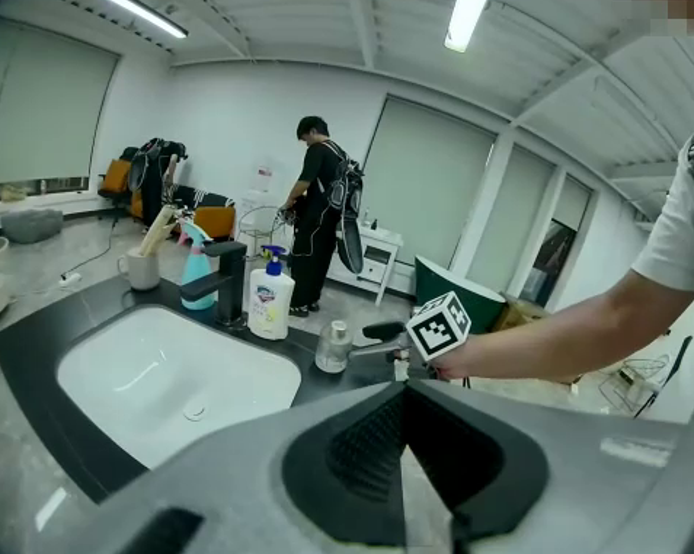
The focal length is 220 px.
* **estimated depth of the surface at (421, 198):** 2.7 m
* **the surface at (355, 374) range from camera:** 0.4 m
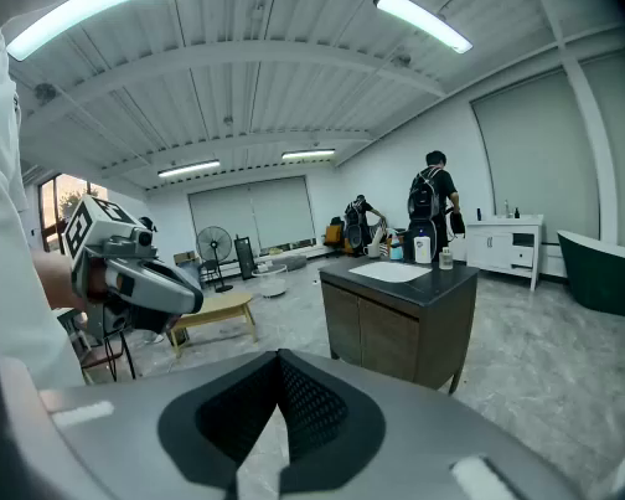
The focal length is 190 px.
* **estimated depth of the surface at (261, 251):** 5.5 m
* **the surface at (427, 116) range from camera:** 2.9 m
